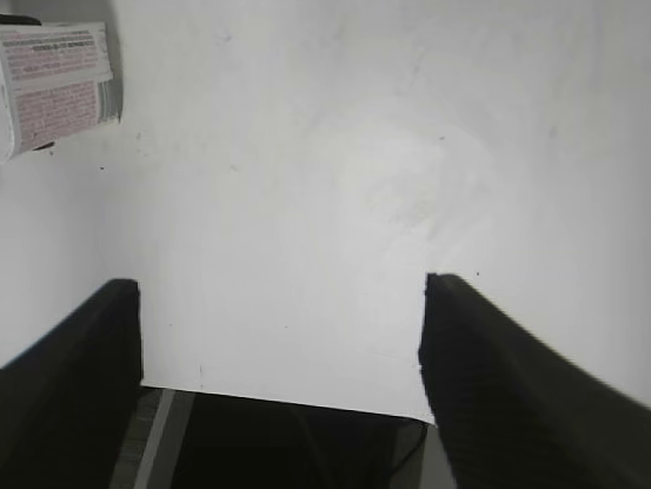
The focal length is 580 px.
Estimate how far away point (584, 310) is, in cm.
28.7
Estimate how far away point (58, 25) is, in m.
0.262
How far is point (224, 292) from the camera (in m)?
0.333
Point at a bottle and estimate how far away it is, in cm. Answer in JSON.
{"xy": [14, 91], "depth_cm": 22.6}
